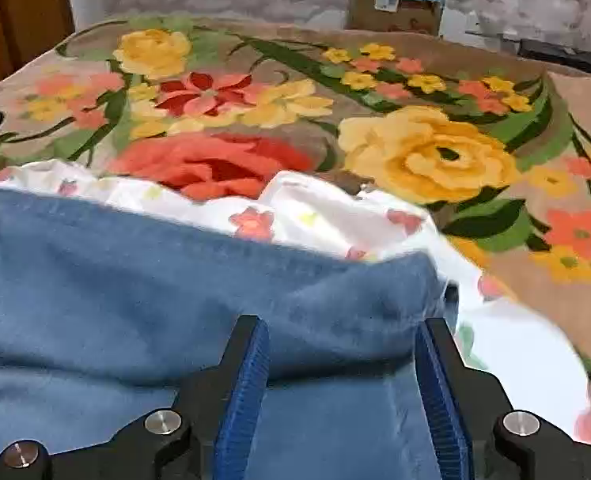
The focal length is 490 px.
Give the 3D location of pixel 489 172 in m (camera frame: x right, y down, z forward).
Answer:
(0.298, -0.102, 0.731)

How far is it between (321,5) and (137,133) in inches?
46.34

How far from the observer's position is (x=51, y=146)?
2.485 ft

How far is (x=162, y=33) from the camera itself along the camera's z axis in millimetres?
1041

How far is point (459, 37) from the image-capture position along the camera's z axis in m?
1.659

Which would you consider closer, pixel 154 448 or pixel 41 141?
pixel 154 448

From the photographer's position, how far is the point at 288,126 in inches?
32.77

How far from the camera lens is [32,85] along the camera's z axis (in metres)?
0.889

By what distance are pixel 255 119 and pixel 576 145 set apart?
572 millimetres

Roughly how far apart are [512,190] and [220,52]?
2.111ft

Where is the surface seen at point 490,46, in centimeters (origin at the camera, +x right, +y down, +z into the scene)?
(70.1, -70.3, 163.7)

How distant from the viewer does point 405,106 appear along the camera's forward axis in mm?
863

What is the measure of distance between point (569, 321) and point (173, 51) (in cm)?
89.0

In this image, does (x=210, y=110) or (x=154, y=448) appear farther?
(x=210, y=110)

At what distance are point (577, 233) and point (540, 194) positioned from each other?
0.093 metres

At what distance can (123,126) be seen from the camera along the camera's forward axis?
80.7cm

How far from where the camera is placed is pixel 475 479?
2.90 inches

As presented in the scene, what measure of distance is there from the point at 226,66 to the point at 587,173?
701mm

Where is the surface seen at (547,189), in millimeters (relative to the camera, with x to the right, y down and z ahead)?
(384, -74, 697)

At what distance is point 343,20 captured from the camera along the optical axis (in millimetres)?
1709
